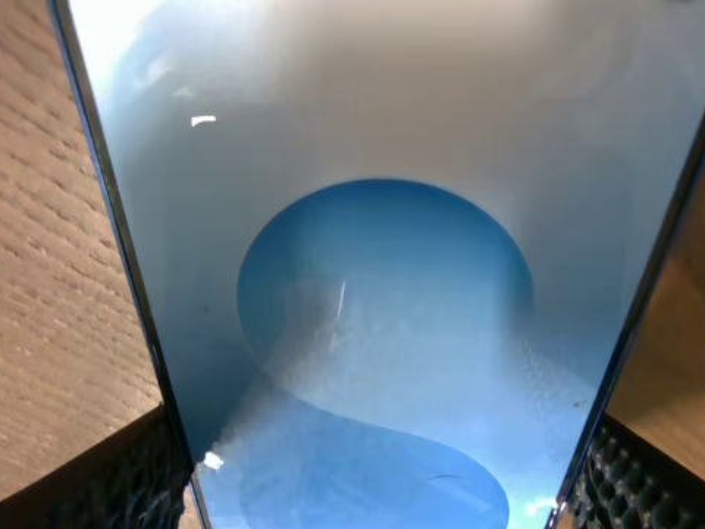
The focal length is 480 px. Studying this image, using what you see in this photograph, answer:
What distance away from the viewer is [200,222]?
6.5cm

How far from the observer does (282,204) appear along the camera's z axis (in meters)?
0.063

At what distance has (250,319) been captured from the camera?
0.072 m

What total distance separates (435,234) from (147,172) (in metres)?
0.038

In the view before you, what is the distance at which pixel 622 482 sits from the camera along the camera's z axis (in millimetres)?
71

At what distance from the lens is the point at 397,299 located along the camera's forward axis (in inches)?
2.69

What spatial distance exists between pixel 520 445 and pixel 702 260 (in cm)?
4.3

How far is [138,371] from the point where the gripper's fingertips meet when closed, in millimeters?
50

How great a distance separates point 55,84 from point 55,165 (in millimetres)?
12

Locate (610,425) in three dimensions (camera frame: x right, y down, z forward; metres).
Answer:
(0.044, 0.028, 0.079)

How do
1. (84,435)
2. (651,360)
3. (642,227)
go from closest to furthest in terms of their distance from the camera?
(642,227) < (651,360) < (84,435)

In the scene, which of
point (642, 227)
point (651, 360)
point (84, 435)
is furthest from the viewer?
point (84, 435)

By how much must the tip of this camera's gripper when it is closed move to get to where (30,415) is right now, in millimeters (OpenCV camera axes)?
(-77, -1, 14)

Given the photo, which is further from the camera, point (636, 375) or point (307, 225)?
point (636, 375)

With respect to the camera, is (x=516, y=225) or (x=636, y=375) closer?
(x=516, y=225)

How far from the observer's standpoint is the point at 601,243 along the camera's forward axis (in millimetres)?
62

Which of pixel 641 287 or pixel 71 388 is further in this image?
pixel 71 388

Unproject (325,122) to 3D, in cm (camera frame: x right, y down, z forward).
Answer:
(-0.3, -1.7, 5.7)

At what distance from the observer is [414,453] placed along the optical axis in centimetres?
8.3

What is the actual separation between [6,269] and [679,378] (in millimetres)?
124

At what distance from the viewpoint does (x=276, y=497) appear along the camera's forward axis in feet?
0.300

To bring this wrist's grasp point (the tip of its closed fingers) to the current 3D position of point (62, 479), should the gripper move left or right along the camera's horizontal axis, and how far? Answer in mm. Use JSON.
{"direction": "left", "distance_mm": 44}

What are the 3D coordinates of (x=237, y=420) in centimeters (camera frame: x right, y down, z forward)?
(-1.9, 2.7, 8.2)

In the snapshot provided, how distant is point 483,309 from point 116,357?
0.237 feet

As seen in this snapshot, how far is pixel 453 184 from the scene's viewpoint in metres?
0.060

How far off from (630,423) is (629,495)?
2.9 centimetres
